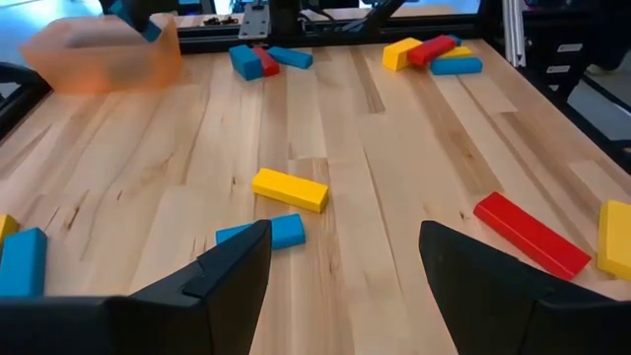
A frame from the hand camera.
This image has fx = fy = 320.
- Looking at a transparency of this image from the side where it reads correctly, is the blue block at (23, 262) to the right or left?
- left
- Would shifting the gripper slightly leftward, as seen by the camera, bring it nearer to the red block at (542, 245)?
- no
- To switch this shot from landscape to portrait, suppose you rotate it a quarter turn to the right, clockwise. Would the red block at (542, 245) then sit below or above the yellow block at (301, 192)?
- below
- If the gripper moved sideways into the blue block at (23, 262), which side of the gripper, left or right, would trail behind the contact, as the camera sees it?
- right
